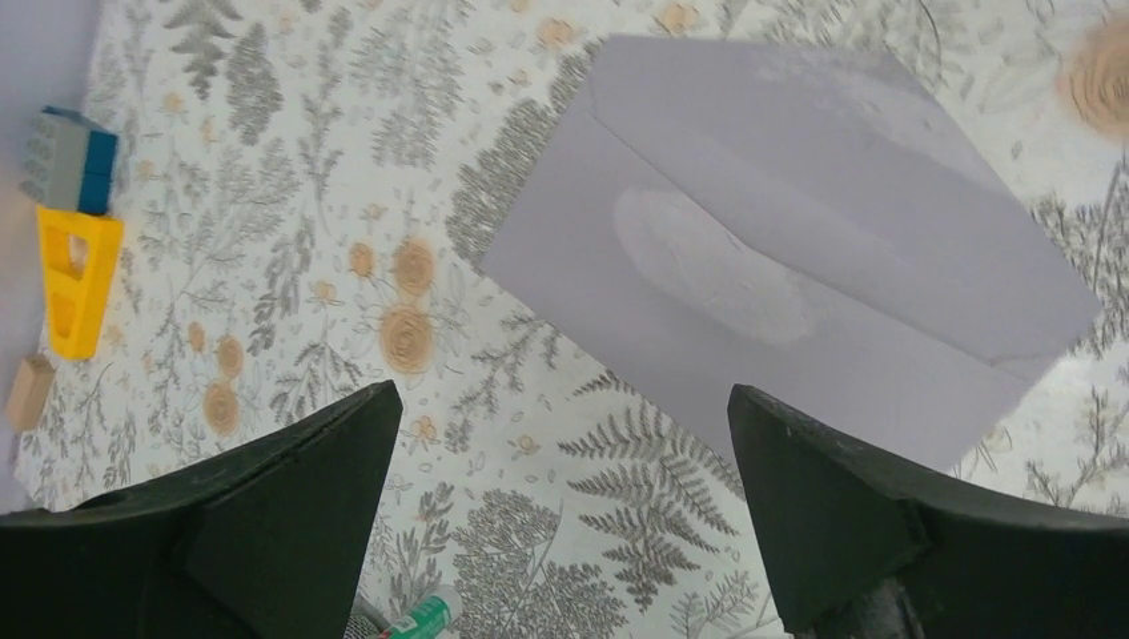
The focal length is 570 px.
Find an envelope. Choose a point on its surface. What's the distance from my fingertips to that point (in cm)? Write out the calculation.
Where the fingertips would meet: at (558, 397), depth: about 14.9 cm
Envelope: at (766, 236), depth: about 23.8 cm
Forward = object depth - fingertip depth = 23.8 - 14.9 = 8.9 cm
Right of the fingertips: about 8.5 cm
Down from the fingertips: about -5.6 cm
Straight-line distance = sqrt(forward^2 + right^2 + down^2) = sqrt(8.9^2 + 8.5^2 + (-5.6)^2) = 13.5 cm
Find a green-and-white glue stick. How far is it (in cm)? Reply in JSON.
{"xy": [437, 611], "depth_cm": 31.1}
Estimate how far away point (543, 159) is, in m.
0.28
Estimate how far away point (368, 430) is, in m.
0.13
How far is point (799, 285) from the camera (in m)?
0.23
